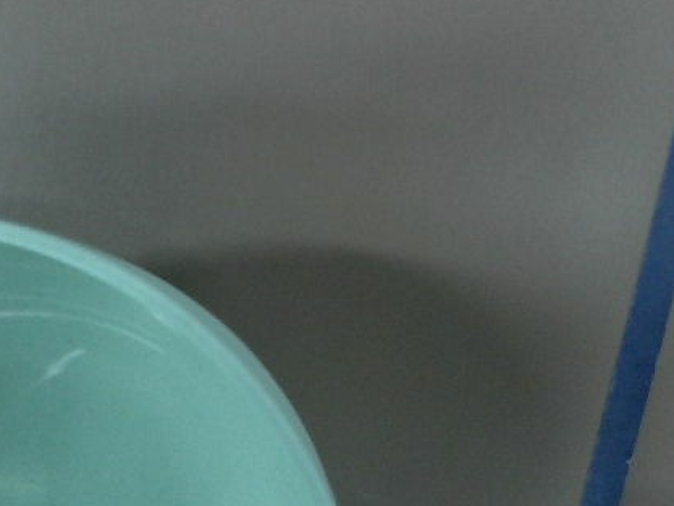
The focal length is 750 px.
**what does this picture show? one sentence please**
it's a close view of part of a mint-green bowl-like container on a grey surface, with a blue stripe off to the right.

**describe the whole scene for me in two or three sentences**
a smooth mint-green round container, probably a bowl, is partly in view at the lower left, resting on a plain grey surface. it casts a soft dark shadow on the surface beside it. a dark blue strip runs at a slant along the right side.

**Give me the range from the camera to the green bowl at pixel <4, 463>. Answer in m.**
0.183

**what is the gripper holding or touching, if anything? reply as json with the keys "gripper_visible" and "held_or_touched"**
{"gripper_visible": false, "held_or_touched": null}

